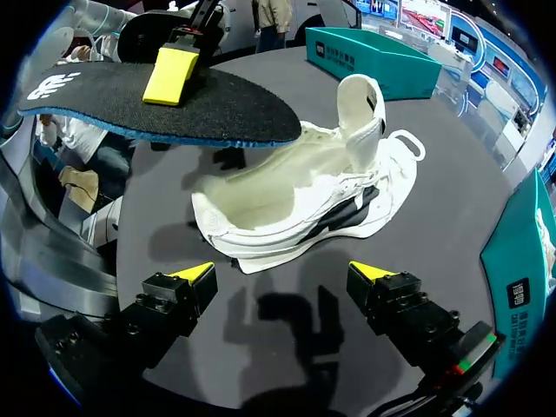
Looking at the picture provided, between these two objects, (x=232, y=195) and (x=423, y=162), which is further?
(x=423, y=162)

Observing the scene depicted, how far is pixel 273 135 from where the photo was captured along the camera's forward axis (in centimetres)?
10.5

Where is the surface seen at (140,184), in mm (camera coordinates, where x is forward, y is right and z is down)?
(308, -302, -33)

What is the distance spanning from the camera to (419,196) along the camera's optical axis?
23.3 centimetres

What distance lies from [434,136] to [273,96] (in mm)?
399

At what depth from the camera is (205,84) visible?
0.101 meters

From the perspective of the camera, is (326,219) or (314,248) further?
(314,248)

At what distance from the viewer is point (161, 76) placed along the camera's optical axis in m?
0.067

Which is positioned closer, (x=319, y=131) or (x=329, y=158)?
(x=319, y=131)

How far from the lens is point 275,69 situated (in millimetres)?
508

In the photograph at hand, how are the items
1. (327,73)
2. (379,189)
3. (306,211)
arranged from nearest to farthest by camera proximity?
(306,211), (379,189), (327,73)

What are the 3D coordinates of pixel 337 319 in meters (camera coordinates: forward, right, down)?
(0.171, 0.063, 0.135)

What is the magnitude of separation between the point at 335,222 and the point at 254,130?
0.116 meters

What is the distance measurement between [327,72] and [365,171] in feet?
1.649

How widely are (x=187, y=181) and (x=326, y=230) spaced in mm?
246

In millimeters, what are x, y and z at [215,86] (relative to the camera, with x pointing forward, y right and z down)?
(105, -46, -79)

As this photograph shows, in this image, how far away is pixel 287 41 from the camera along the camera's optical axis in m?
1.822

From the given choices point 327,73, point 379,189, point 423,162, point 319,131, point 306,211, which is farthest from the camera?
point 327,73

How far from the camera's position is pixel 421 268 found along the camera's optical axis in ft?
0.594

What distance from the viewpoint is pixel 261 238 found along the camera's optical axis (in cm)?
14.2

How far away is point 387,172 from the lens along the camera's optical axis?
6.89 inches

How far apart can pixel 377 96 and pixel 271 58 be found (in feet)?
2.357

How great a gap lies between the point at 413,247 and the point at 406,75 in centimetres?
41.1
